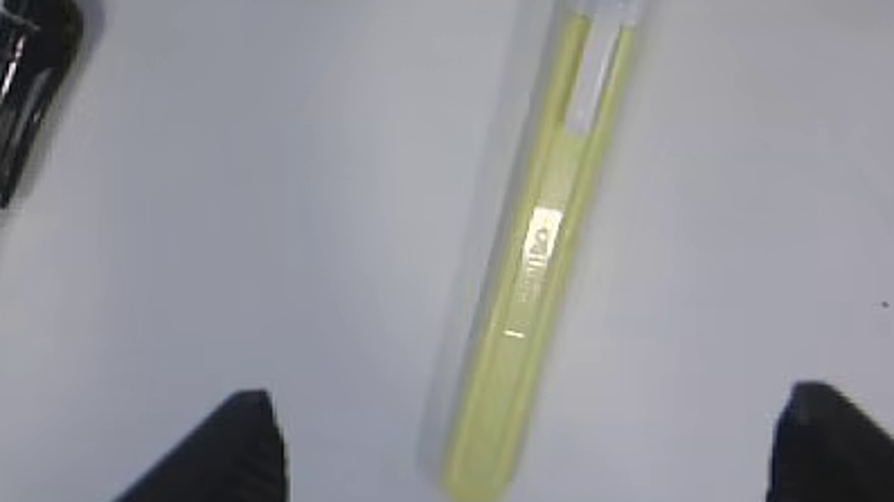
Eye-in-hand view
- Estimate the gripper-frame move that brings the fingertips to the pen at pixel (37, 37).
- 9.5 cm to the left / 0.9 cm up / 11.7 cm forward
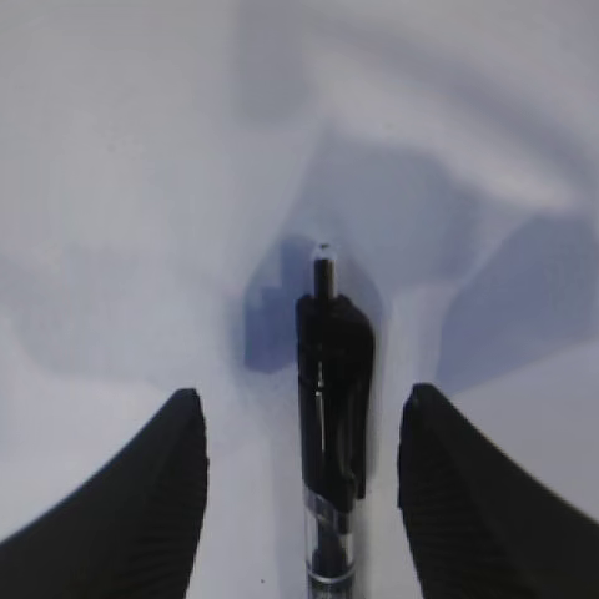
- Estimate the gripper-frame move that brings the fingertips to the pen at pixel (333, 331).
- 0.7 cm to the right / 1.3 cm up / 0.5 cm forward
